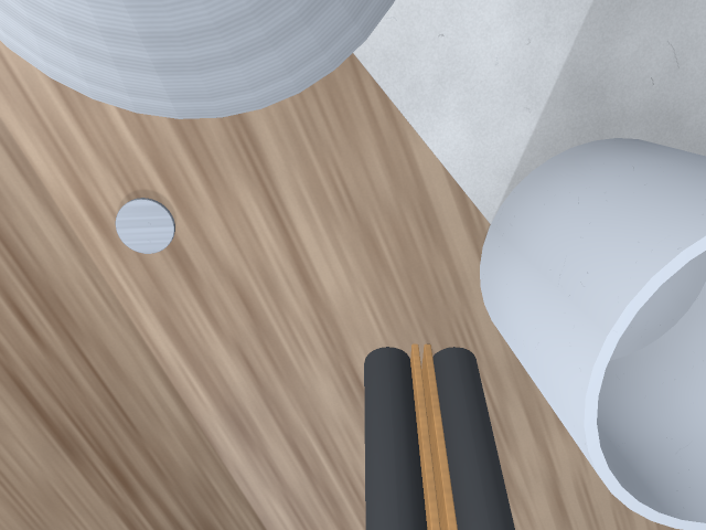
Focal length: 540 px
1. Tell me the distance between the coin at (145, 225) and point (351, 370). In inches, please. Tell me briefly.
Approximately 3.7 inches.
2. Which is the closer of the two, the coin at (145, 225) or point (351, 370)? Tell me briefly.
The coin at (145, 225) is nearer the lens.
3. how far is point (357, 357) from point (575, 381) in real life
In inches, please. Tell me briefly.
Straight line: 3.8 inches.
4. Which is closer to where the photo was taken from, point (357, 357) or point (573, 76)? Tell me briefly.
Point (573, 76) is closer to the camera.
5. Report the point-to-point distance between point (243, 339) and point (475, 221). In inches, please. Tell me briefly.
Close to 3.8 inches.
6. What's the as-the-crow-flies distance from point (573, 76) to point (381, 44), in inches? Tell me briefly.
Estimated: 2.5 inches.
